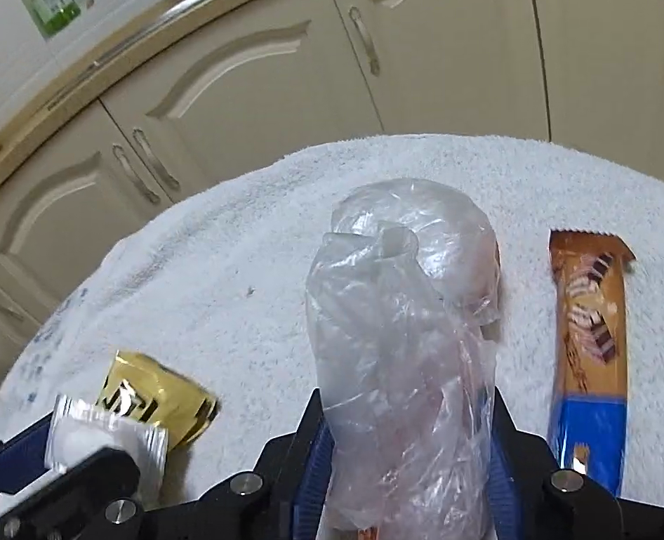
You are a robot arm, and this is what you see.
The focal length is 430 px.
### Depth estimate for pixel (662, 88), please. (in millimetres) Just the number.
538

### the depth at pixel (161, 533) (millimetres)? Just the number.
65

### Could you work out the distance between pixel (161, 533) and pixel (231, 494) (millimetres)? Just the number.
16

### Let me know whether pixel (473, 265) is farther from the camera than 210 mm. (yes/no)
no

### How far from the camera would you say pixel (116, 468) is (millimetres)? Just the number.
99

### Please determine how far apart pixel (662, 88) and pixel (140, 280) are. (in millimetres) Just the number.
801

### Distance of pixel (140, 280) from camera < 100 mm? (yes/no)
no

